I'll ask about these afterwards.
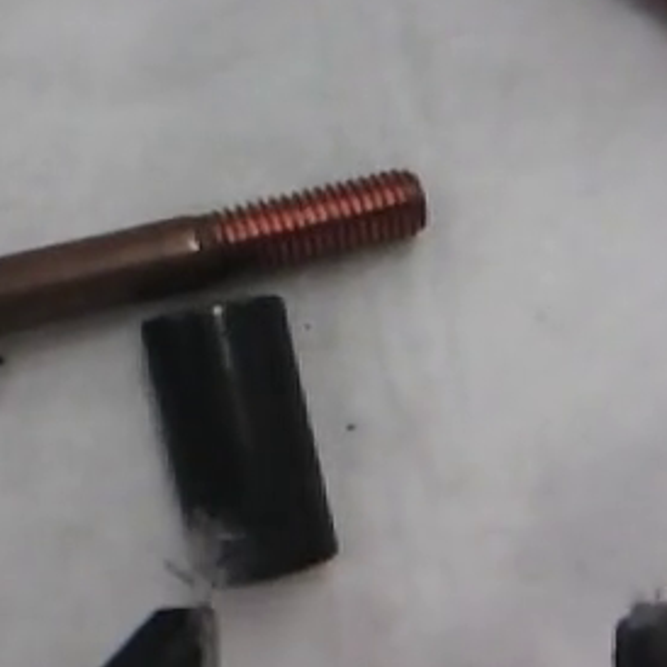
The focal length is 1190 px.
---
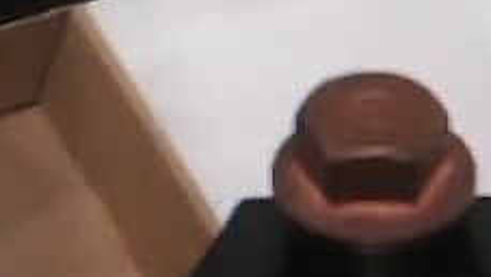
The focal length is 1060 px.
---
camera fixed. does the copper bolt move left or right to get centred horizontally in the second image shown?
left

